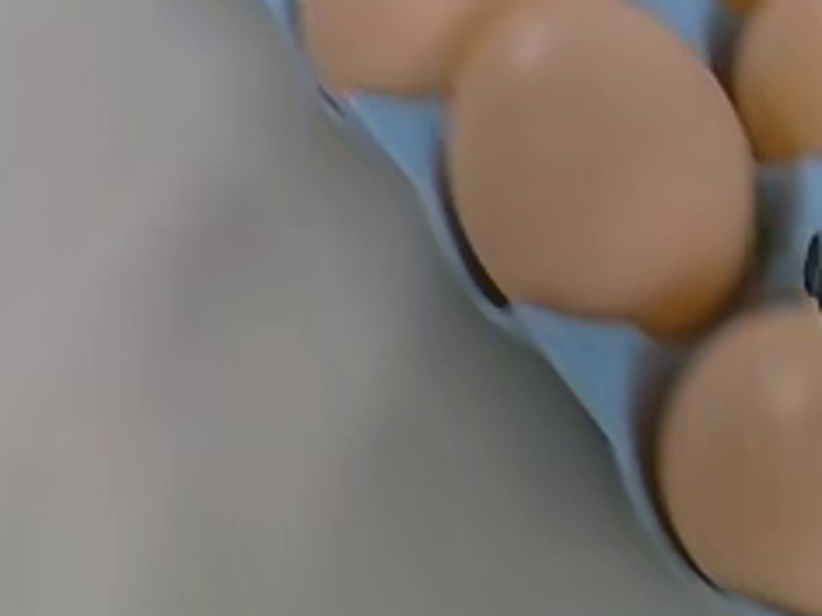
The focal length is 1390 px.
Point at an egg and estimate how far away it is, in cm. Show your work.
Pixel: (596, 152)
Opposite edges: (449, 142), (751, 176)
Apparent size = √((751 − 449)² + (176 − 142)²) = 304 px
True size ≈ 4.1 cm
Distance = focal length × true size / apparent size = 1390 × 4.1 / 304 = 18.7 cm
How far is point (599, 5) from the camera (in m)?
0.199
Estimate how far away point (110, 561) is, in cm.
20.3
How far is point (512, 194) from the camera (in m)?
0.188
